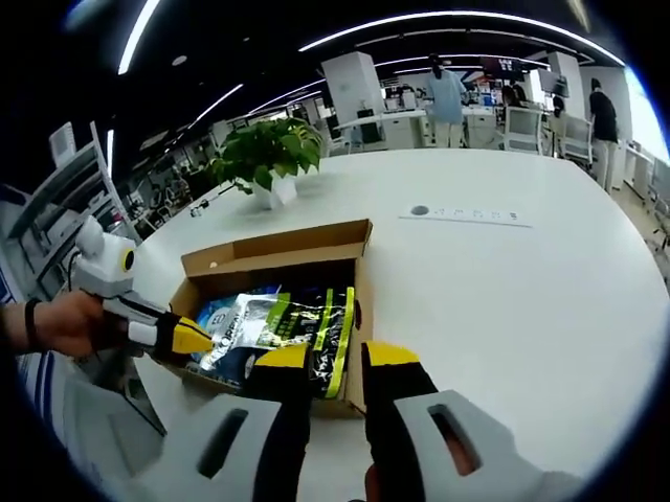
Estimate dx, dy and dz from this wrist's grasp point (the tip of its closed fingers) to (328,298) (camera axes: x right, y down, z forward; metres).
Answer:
(-0.019, -0.002, 0.098)

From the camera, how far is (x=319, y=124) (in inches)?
203.41

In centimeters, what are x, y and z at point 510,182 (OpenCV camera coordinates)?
(47.7, -17.8, 44.6)

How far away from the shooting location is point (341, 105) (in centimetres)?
465.4

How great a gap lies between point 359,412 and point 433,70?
2749 mm

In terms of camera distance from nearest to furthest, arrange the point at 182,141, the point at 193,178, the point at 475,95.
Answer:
the point at 193,178
the point at 475,95
the point at 182,141

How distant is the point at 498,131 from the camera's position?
1.729 m

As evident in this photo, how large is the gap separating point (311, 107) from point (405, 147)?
3.855m

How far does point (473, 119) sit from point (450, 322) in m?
2.797

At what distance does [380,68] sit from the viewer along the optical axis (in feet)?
14.524

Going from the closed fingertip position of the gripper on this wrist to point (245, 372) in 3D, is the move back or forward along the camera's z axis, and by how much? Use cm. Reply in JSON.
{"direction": "forward", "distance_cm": 4.6}

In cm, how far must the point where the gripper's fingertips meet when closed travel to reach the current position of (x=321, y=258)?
13.2

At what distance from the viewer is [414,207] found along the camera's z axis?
0.464 meters

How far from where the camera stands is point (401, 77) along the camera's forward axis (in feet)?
14.489

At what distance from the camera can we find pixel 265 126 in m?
0.525

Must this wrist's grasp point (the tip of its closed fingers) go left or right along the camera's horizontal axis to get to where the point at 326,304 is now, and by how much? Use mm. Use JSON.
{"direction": "left", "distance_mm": 21}

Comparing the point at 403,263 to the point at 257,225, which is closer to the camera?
the point at 403,263

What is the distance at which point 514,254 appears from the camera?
0.269m

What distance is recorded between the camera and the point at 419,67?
4.022 m

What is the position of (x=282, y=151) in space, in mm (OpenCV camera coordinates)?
(-151, -270, 566)

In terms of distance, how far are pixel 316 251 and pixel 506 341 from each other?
313mm

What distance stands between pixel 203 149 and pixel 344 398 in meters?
6.732

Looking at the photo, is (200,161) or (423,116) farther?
(200,161)

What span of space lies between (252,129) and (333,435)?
0.653 meters

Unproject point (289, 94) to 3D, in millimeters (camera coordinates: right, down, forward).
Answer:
(-1313, -4309, 5046)

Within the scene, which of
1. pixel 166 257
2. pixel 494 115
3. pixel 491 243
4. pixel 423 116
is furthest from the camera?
pixel 423 116

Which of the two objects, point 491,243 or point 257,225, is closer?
point 491,243
